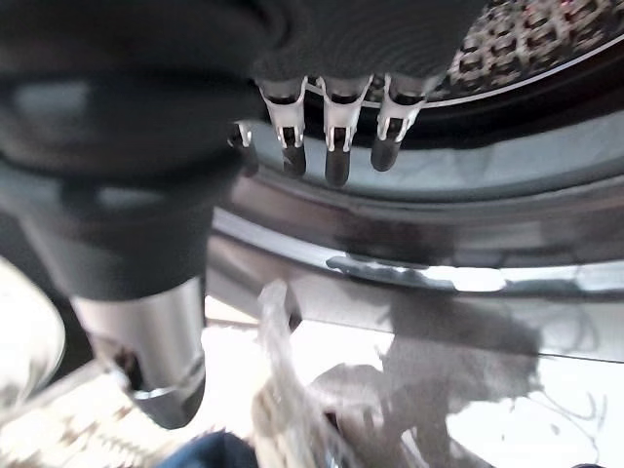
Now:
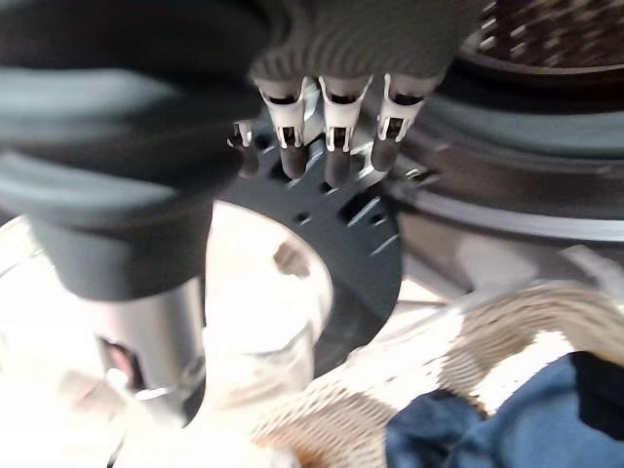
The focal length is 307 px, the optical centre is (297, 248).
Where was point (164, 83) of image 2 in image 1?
on the gripper
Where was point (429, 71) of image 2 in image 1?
on the gripper
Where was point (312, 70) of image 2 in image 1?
on the gripper
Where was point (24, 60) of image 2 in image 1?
on the gripper
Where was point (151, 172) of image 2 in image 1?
on the gripper
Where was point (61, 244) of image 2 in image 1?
on the gripper
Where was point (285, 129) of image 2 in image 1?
on the gripper
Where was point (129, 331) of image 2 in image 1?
on the gripper
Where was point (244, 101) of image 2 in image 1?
on the gripper
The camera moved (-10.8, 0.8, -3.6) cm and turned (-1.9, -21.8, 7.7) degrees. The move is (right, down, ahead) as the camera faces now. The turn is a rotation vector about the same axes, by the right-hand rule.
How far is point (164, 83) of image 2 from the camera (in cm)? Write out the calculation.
Same point in image 1: it moves with the camera, so can't triangulate
Depth by eye ≈ 4.6 cm
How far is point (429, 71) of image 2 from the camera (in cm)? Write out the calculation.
Same point in image 1: it moves with the camera, so can't triangulate
Depth by eye ≈ 7.7 cm
